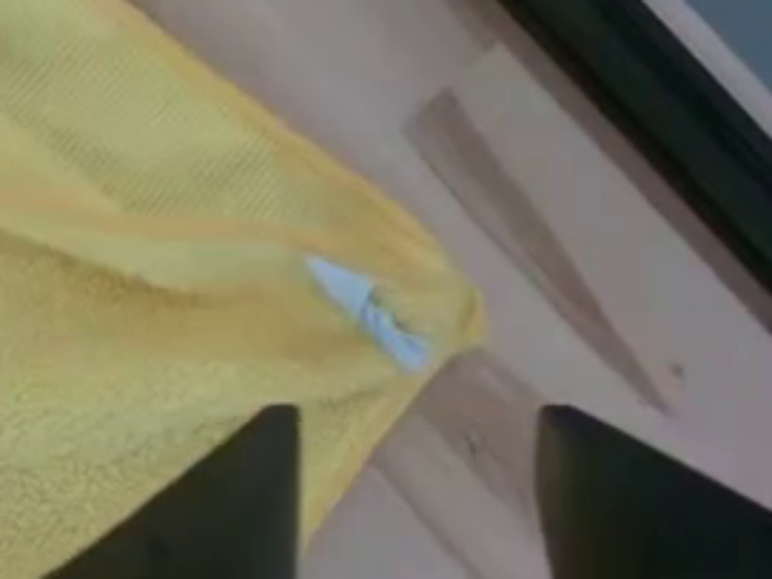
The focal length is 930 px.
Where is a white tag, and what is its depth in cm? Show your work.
Pixel: (357, 303)
Endpoints: (323, 259), (425, 367)
Span in the image = sqrt((425 - 323)^2 + (367 - 259)^2) = 149 px
Real span ≈ 3.6 cm
Distance from the camera = focal length * real span / span in the image = 930 * 3.6 / 149 = 22.5 cm
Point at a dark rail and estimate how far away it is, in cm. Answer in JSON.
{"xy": [613, 18], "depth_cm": 24.5}
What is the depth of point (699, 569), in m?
0.067
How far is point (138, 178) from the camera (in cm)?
23.1
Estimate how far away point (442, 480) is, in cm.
23.1
